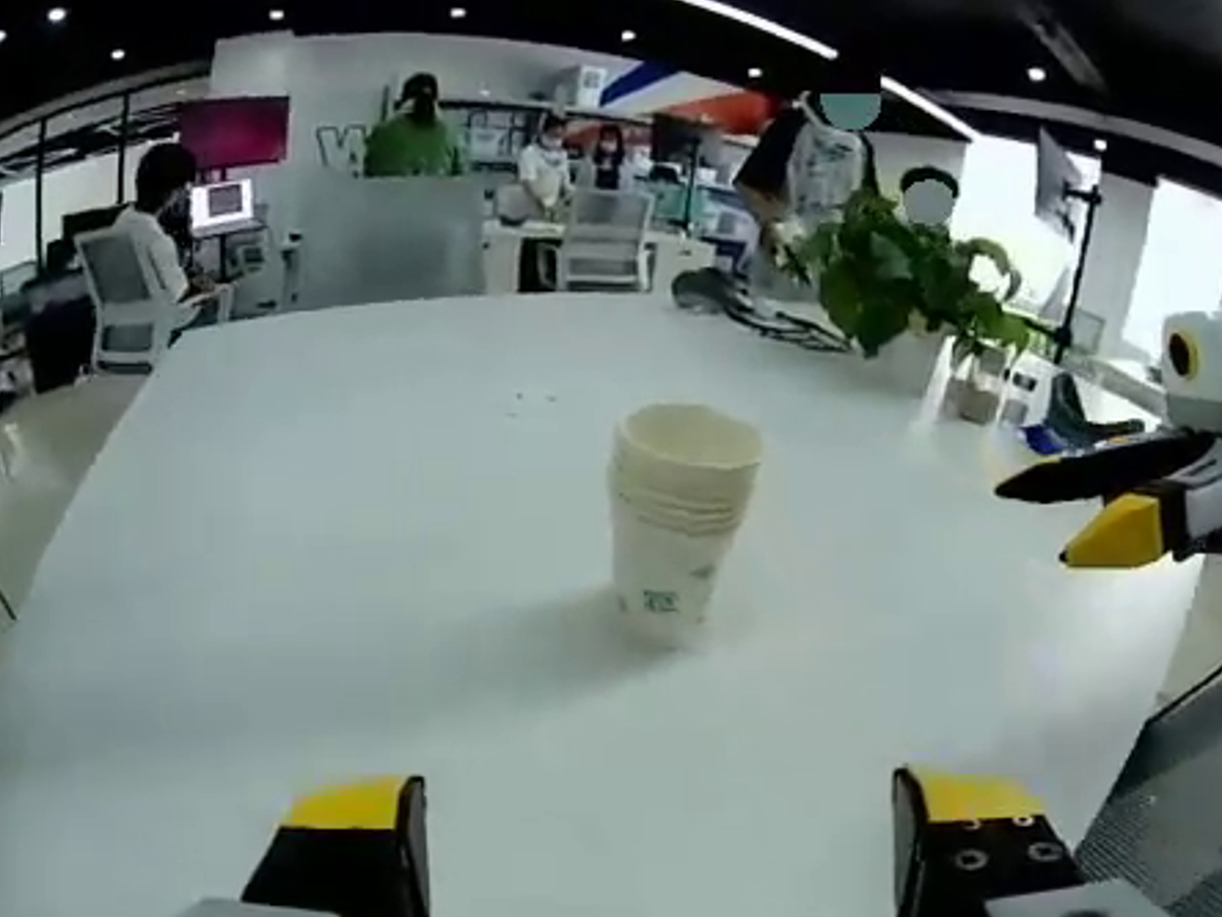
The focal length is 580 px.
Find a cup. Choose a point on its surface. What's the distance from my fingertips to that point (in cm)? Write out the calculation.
Where the fingertips would meet: at (648, 735), depth ≈ 12.4 cm
Cup: at (683, 466), depth ≈ 25.0 cm
Ahead = object depth - fingertip depth = 25.0 - 12.4 = 12.6 cm
Right of the fingertips ≈ 1.3 cm
Down from the fingertips ≈ -6.9 cm
Total distance = sqrt(ahead^2 + right^2 + down^2) = sqrt(12.6^2 + 1.3^2 + (-6.9)^2) = 14.4 cm
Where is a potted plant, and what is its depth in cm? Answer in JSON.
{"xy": [893, 276], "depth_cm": 72.3}
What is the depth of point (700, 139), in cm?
351.6
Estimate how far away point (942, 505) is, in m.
0.52
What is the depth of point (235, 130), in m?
1.62
